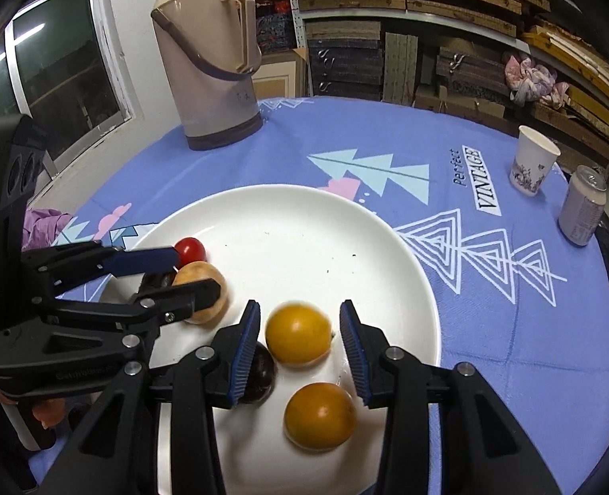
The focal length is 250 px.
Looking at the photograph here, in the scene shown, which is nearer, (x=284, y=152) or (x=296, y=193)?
(x=296, y=193)

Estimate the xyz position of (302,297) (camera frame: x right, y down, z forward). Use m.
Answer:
(-0.001, 0.037, 0.178)

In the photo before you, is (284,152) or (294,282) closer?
(294,282)

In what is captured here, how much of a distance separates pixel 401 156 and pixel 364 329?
0.290m

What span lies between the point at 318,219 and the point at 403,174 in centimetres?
14.7

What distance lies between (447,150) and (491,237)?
0.597 ft

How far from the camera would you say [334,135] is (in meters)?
0.363

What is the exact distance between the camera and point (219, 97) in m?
0.334

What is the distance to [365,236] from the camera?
186 mm

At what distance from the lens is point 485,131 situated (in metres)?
0.365

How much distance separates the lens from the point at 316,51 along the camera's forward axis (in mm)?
988

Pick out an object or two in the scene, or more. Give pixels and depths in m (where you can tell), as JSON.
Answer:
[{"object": "drink can", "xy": [584, 206]}, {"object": "plate", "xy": [303, 239], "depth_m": 0.209}, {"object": "blue patterned cloth", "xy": [502, 323], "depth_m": 0.143}, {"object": "paper cup", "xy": [532, 164]}, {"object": "dark fruit", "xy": [263, 373], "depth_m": 0.123}, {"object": "tall beige thermos", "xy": [211, 72], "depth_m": 0.283}]

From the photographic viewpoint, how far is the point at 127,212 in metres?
0.302

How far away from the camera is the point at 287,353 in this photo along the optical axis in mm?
122

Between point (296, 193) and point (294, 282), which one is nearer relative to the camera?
point (294, 282)

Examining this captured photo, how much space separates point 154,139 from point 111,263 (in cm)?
140.5

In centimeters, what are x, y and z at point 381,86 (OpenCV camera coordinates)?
(40.0, -82.7, 102.3)

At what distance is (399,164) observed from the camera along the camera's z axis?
295 mm
